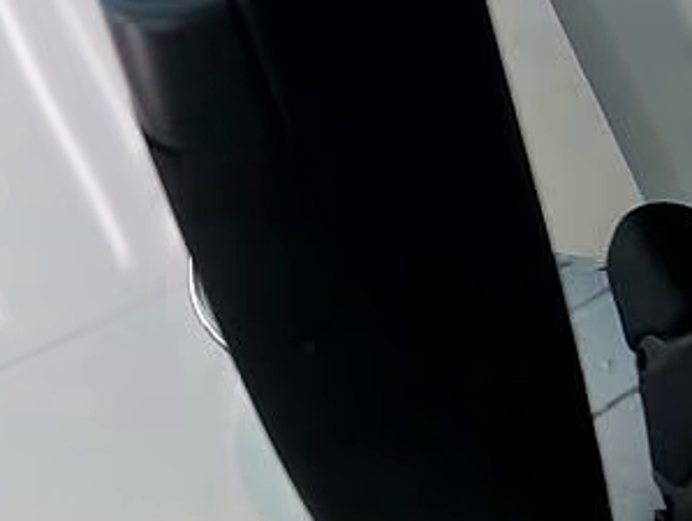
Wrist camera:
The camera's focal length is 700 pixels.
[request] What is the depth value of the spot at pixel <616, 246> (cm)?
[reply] about 13.0 cm
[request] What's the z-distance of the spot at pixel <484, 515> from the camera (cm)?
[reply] about 6.9 cm
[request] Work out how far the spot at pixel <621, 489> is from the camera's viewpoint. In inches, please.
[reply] about 4.5 in
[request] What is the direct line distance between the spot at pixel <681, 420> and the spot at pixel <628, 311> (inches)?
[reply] about 0.9 in
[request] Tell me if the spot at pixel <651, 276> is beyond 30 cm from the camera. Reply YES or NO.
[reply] NO
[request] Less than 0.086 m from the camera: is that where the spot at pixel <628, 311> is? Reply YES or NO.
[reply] NO
